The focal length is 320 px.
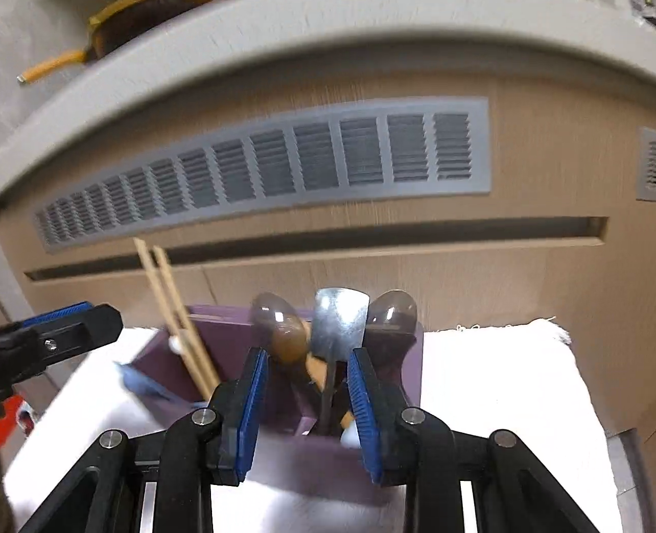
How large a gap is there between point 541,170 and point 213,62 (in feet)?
0.912

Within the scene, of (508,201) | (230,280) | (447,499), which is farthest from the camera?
(230,280)

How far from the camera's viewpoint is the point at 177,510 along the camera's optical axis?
0.044 meters

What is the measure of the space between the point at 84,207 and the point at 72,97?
139 mm

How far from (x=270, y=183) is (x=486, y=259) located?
0.664ft

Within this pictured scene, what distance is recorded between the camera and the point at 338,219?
0.868ft

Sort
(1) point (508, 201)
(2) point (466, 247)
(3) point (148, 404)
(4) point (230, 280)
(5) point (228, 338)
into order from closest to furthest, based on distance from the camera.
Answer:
(3) point (148, 404) < (5) point (228, 338) < (1) point (508, 201) < (2) point (466, 247) < (4) point (230, 280)

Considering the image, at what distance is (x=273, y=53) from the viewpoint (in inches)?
7.67

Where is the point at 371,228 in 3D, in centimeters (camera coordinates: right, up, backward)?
(3.7, 3.3, -27.0)

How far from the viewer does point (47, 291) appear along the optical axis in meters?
0.382

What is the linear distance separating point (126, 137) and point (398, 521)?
0.392 metres

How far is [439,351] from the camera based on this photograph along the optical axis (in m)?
0.281

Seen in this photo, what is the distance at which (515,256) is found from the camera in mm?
257

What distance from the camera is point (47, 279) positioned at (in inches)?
14.80

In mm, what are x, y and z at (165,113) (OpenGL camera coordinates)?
(-143, 139, -231)

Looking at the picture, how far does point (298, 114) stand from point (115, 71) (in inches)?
6.80

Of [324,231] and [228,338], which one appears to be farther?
[324,231]

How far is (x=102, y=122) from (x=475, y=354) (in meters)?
0.433

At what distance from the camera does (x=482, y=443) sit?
68mm

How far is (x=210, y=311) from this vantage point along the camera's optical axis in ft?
0.702

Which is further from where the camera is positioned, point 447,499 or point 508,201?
point 508,201

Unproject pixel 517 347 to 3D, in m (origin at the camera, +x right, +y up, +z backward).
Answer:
(0.187, -0.077, -0.261)

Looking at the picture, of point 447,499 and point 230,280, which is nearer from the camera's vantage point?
point 447,499
